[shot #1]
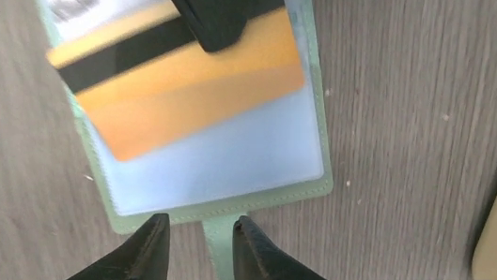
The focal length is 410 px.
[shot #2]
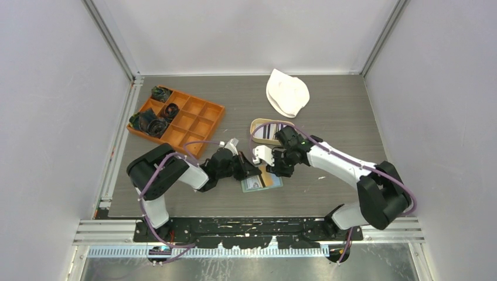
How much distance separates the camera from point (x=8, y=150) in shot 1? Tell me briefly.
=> That's 16.8 centimeters.
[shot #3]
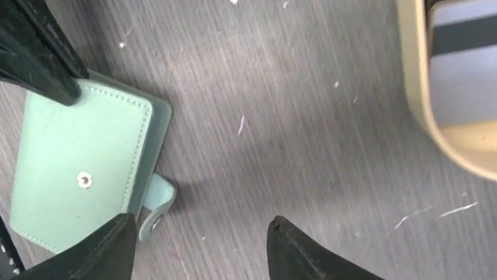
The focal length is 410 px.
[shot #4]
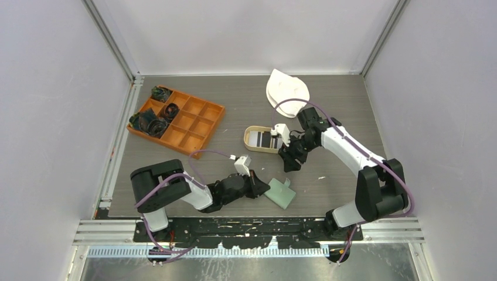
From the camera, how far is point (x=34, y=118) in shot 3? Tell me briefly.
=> It's roughly 20.7 centimeters from the lens.
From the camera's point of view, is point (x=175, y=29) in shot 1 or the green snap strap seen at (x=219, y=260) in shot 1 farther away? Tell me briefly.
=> I think the green snap strap seen at (x=219, y=260) in shot 1.
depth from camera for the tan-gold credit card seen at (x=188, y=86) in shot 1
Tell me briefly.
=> I'd say 15.7 centimeters.
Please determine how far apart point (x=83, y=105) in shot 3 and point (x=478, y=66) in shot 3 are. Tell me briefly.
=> 17.5 centimeters
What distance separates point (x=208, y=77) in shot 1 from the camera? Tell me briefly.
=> The camera is 15.7 centimeters from point (x=208, y=77) in shot 1.
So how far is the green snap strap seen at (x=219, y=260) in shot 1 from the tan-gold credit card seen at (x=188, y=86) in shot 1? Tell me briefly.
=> approx 9.0 centimeters
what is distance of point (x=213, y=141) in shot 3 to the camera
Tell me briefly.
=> Estimated at 21.8 centimeters.
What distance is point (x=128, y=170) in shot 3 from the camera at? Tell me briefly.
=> About 20.3 centimeters.
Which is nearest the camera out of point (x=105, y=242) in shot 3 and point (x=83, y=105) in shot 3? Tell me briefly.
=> Closer: point (x=105, y=242) in shot 3
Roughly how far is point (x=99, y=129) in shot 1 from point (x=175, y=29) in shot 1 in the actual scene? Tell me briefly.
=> approx 5.0 centimeters
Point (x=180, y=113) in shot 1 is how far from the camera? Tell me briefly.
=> Approximately 16.2 centimeters.
